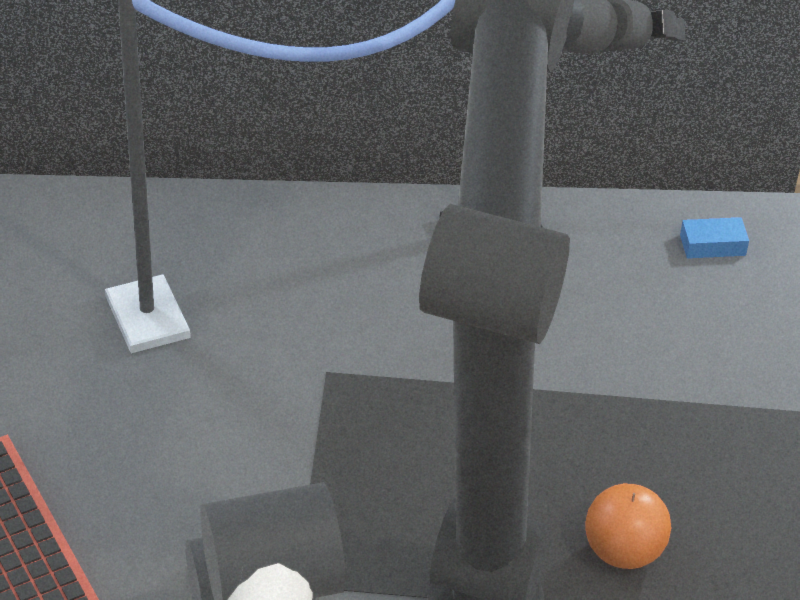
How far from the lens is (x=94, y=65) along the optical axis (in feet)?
7.67

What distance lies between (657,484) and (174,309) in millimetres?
527

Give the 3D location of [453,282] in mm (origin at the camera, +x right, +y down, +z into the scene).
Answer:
(37, -12, 1439)

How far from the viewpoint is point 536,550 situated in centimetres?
178.5

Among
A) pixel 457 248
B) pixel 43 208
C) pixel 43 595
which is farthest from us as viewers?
pixel 43 208

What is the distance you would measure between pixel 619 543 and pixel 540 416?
21.6 centimetres

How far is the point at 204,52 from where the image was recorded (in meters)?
2.33

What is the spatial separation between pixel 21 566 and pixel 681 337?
0.72m

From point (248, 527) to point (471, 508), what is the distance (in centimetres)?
26.1

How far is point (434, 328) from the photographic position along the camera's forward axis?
215.5 centimetres

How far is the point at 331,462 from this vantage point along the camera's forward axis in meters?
2.02

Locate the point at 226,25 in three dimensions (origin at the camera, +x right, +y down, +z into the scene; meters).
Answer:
(-0.193, -0.305, 2.301)

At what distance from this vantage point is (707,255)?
224.6 cm

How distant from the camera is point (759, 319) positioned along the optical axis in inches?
85.95

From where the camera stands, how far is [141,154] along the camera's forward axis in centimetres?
198.6

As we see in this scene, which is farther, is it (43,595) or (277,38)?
(277,38)

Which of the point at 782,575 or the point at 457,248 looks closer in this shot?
the point at 457,248

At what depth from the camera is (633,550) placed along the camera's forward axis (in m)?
1.89

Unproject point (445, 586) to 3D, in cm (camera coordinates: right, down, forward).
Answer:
(4.0, 25.2, 182.0)

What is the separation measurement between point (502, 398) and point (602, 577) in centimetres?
43.3

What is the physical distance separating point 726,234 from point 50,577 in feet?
2.71

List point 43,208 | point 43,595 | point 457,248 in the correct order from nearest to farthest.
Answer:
1. point 457,248
2. point 43,595
3. point 43,208
